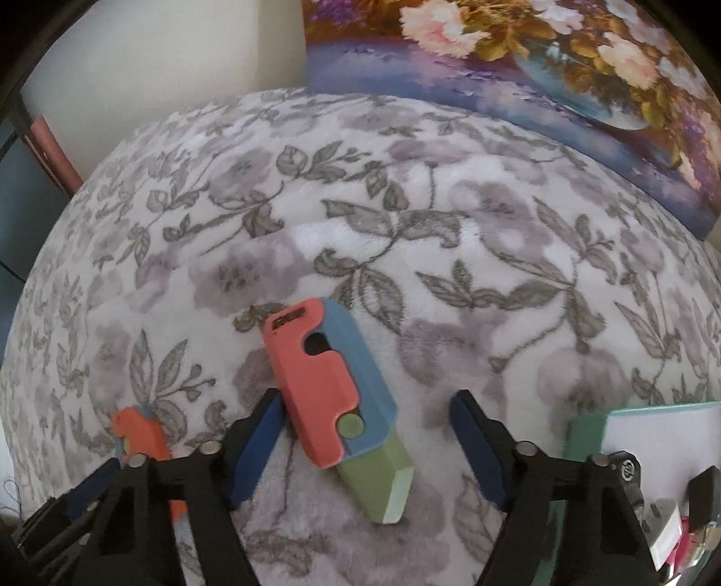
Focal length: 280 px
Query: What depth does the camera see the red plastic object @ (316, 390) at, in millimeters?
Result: I'd say 107 mm.
